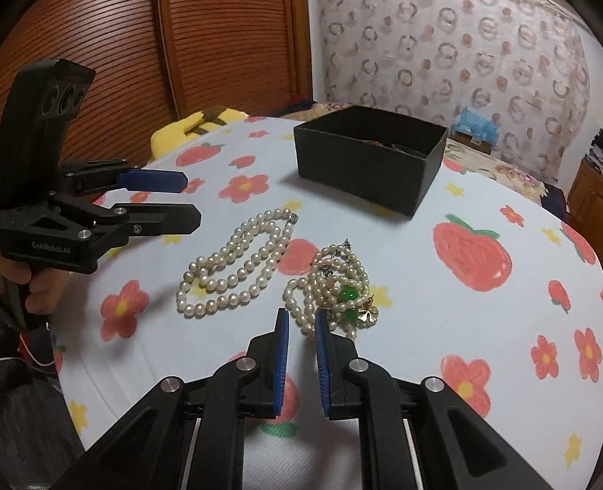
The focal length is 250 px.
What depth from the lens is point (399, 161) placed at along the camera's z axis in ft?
0.57

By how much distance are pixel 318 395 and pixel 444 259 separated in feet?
0.44

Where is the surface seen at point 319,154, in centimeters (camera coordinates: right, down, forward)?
(1.7, -8.6, 22.1)

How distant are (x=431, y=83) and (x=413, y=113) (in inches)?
13.36

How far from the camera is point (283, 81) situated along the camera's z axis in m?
1.12

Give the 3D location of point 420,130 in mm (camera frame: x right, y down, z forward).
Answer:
(142, -139, 247)

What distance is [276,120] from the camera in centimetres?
43.2

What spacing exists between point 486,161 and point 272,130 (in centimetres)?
112.0

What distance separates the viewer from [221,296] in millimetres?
151

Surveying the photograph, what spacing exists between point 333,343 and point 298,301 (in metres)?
0.06

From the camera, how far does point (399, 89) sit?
1629 mm

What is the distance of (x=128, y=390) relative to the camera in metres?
0.11

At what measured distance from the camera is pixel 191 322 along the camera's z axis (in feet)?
0.47

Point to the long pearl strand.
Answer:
(233, 279)

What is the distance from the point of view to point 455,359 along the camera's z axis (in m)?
0.11

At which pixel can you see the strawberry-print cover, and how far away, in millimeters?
[403,267], 164 millimeters

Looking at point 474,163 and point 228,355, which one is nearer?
point 228,355

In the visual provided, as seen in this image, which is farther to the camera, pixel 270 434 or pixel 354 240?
pixel 354 240

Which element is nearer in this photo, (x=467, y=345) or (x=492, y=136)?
(x=467, y=345)

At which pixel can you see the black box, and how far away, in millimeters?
(363, 167), 200 millimeters
